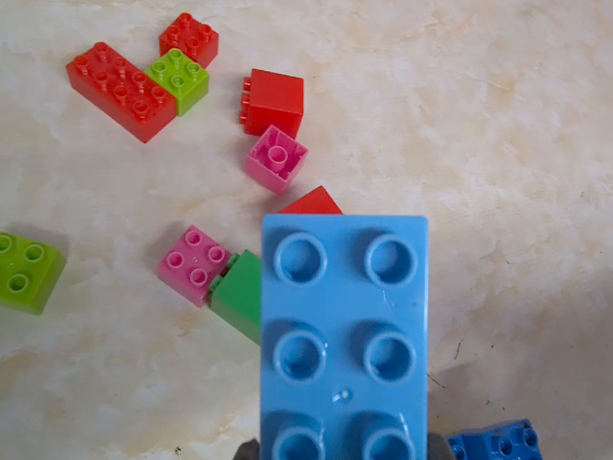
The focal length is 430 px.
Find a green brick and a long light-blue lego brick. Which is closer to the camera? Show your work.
Green brick: pixel (15, 276), depth: about 22.0 cm
Long light-blue lego brick: pixel (345, 267), depth: about 8.1 cm
Comparison: 8.1 < 22.0
Closer: long light-blue lego brick
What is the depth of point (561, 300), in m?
0.35
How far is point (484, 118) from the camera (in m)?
0.41
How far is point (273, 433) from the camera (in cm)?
7.9
